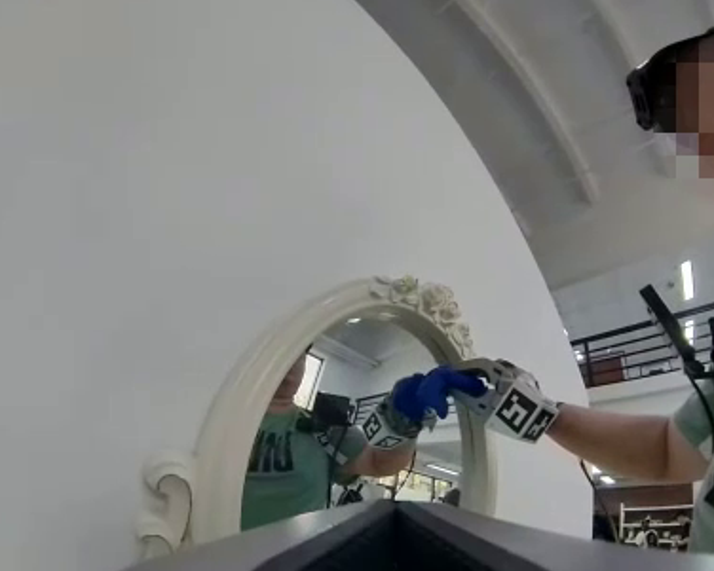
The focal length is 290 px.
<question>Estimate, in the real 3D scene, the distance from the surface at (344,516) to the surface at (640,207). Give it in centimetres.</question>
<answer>roughly 623.1 cm</answer>
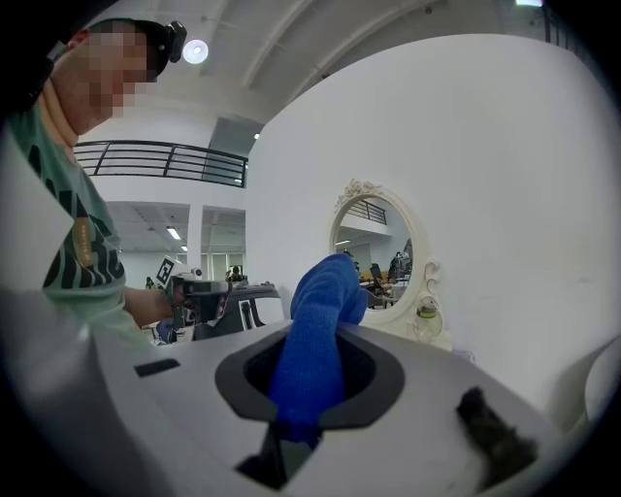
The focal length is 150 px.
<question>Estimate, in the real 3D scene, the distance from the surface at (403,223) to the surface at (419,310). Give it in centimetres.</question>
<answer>roughly 35.4 cm</answer>
